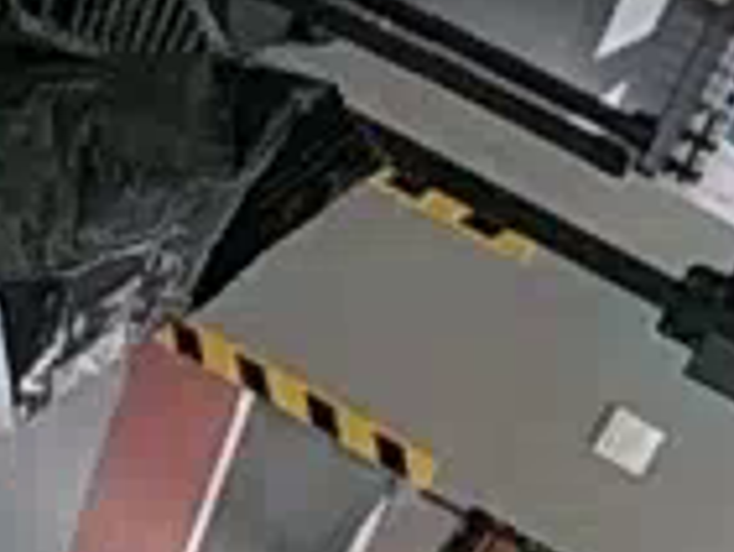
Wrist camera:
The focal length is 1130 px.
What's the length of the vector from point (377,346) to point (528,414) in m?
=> 0.37
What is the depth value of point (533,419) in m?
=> 2.48
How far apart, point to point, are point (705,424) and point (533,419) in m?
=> 0.38
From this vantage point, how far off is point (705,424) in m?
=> 2.33
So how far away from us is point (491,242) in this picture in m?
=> 2.42
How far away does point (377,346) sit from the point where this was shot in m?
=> 2.58
